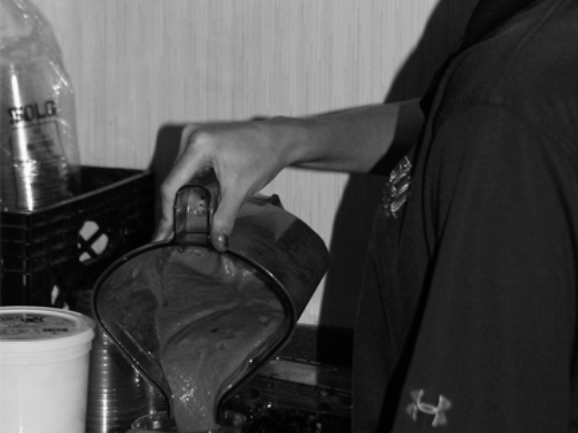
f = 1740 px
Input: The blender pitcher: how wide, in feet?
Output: Approximately 0.6 feet.
